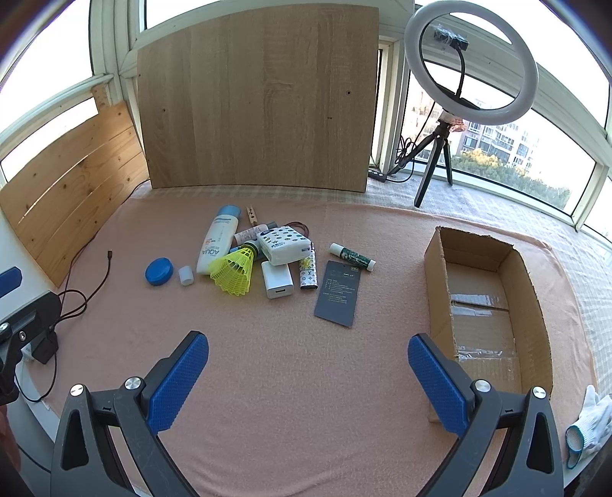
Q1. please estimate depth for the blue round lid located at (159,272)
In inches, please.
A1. 12.5 inches

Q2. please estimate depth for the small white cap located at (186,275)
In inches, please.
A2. 12.4 inches

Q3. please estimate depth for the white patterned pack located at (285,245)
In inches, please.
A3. 11.6 inches

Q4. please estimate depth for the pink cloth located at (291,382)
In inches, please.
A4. 9.2 inches

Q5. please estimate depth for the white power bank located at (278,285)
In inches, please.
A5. 11.5 inches

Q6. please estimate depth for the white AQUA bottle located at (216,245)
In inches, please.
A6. 13.2 inches

